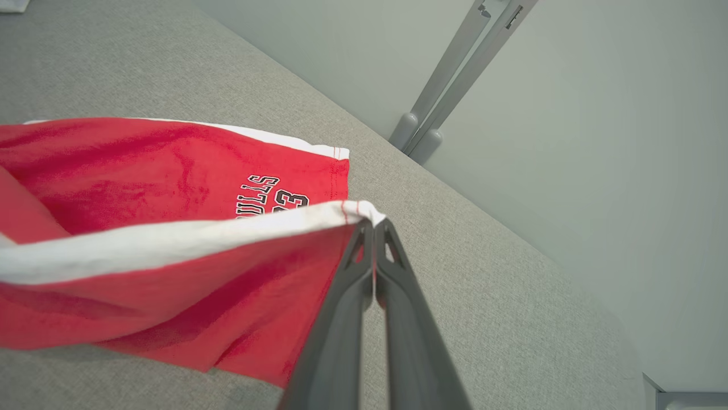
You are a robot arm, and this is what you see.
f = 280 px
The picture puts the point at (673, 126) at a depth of 0.410 meters.
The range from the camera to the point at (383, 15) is 0.518 meters.
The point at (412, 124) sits 0.640 meters from the camera.
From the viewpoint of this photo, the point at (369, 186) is 0.325 meters away.
